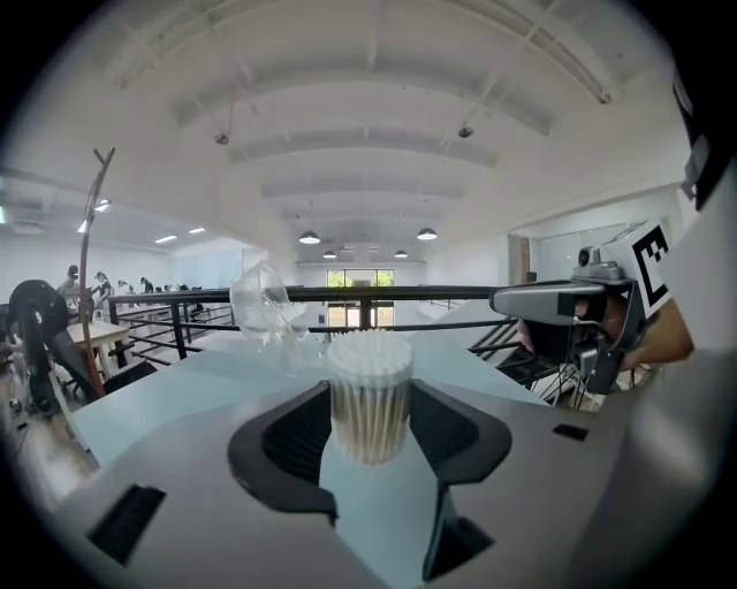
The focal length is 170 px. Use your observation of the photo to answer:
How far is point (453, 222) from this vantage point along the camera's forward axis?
188.38 inches

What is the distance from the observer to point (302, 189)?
3.888 m

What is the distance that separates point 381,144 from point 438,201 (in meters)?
2.404

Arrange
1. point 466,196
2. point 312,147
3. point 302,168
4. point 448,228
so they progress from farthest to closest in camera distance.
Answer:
1. point 448,228
2. point 466,196
3. point 302,168
4. point 312,147

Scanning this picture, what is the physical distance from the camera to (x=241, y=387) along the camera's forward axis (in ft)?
1.389

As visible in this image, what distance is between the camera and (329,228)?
18.886ft

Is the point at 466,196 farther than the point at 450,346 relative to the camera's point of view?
Yes

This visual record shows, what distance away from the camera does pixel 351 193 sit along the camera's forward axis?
419.6cm

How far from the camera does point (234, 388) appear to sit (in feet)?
1.349

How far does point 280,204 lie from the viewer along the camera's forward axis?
4.348 m

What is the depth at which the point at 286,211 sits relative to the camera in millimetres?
4679

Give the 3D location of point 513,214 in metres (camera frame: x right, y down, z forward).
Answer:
(3.083, -1.755, 2.874)

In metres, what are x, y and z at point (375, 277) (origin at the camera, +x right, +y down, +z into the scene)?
(0.284, -0.686, 6.280)

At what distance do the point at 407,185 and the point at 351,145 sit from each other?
173.1 centimetres

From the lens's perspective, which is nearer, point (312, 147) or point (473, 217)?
point (312, 147)

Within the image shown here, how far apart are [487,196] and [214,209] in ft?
19.524

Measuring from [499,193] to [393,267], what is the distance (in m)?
4.005
